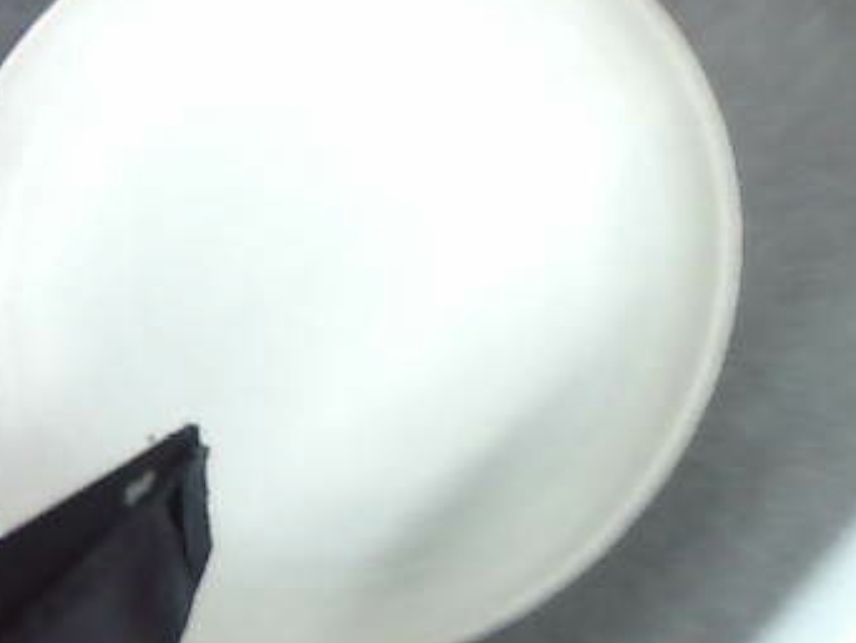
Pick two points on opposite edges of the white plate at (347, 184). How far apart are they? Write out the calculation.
True size ≈ 20.5 cm
Opposite edges: (21, 45), (657, 489)
Size in the image = sqrt((657 - 21)^2 + (489 - 45)^2) = 776 px
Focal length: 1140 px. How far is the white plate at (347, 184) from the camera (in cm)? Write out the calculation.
Depth = focal length * true size / size in the image = 1140 * 20.5 / 776 = 30.1 cm
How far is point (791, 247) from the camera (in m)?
0.303
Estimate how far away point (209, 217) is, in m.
0.312
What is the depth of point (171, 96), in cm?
32.0
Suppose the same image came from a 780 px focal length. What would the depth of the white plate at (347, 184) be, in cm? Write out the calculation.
Depth = focal length * true size / size in the image = 780 * 20.5 / 776 = 20.6 cm
